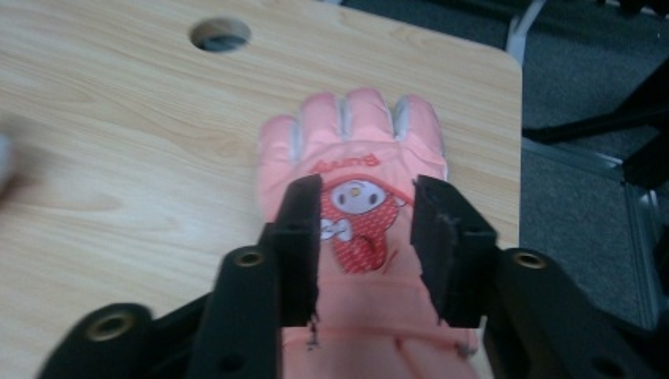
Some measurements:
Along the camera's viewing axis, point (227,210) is 198 millimetres out.
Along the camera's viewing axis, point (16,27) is 268 millimetres out.
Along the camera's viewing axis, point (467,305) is 78 millimetres out.
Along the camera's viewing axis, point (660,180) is 974 millimetres out.
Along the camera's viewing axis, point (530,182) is 984 millimetres out.
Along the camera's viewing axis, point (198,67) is 261 millimetres out.
